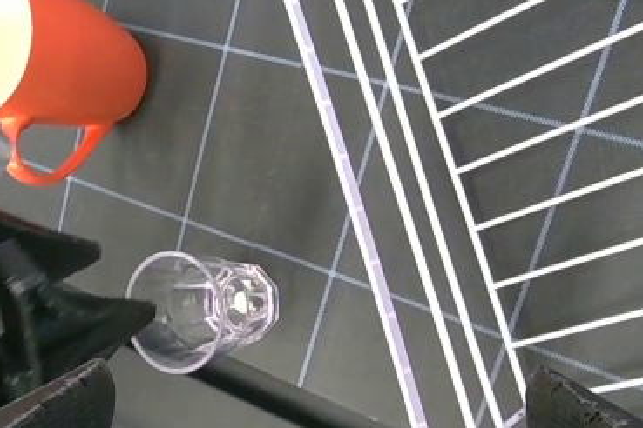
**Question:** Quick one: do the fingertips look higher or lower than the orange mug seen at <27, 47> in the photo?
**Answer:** In the photo, the fingertips appear lower than the orange mug seen at <27, 47>.

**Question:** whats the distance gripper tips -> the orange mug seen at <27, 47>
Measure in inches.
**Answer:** From the end effector fingertips to the orange mug seen at <27, 47> it is 11.2 in.

